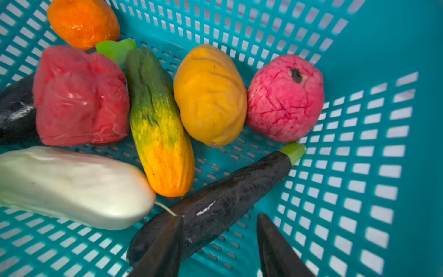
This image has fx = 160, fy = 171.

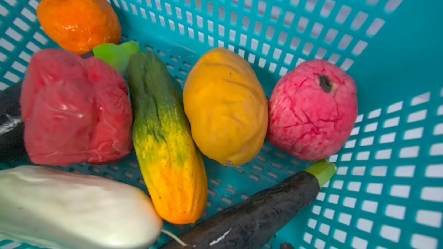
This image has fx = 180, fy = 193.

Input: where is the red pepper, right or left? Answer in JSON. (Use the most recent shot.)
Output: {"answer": "left"}
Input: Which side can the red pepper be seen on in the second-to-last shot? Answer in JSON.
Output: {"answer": "left"}
